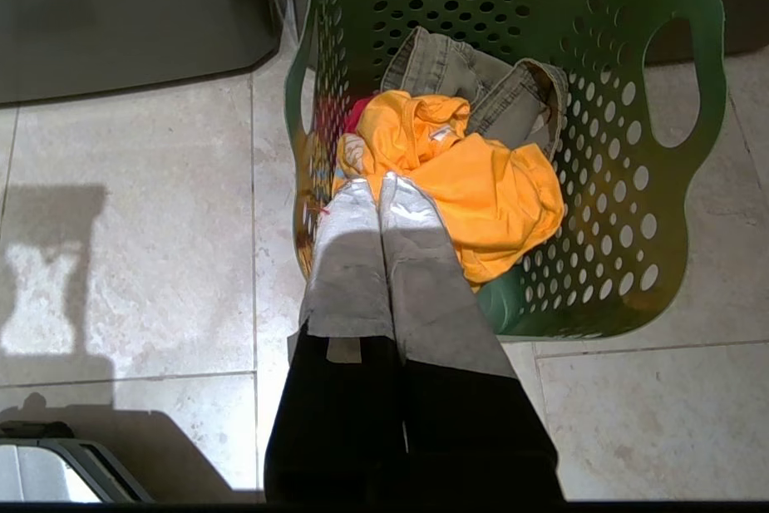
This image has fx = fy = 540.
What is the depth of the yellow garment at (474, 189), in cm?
53.3
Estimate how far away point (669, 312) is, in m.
0.642
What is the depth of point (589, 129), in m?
0.499
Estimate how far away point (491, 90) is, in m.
0.569
